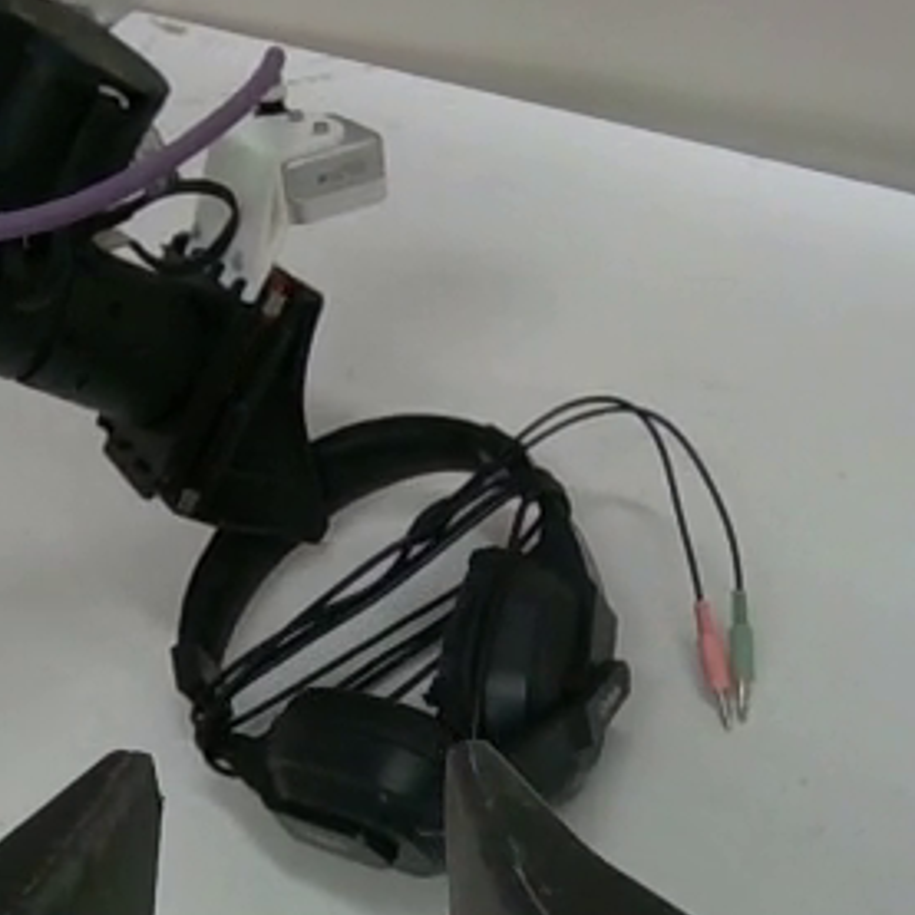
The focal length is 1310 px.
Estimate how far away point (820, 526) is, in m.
0.51
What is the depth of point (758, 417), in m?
0.55
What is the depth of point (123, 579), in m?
0.61
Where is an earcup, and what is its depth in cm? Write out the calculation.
Location: (351, 774)
Endpoints: (349, 850), (357, 695)
Span in pixels = √((357 − 349)² + (850 − 695)²) = 155 px
Real span ≈ 5.2 cm
Distance = focal length × real span / span in pixels = 1310 × 5.2 / 155 = 43.9 cm
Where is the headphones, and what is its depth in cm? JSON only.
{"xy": [533, 678], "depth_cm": 43.3}
